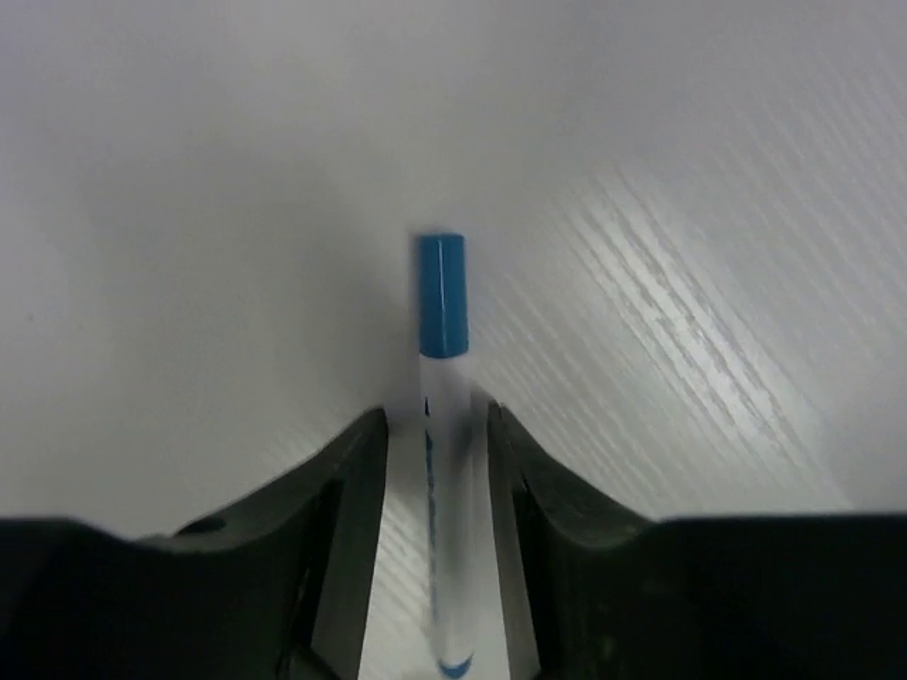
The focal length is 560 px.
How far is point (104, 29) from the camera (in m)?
0.128
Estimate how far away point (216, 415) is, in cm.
14.6
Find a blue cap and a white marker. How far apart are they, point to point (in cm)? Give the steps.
Blue cap: pixel (442, 251), depth ≈ 13.5 cm
White marker: pixel (445, 383), depth ≈ 14.3 cm
Gap in the image plane ≈ 3.2 cm
Depth gap = 14.3 − 13.5 = 0.8 cm
Straight-line distance = √(gap in the image plane² + depth gap²) = √(3.2² + 0.8²) = 3.3 cm
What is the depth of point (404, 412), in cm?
14.7
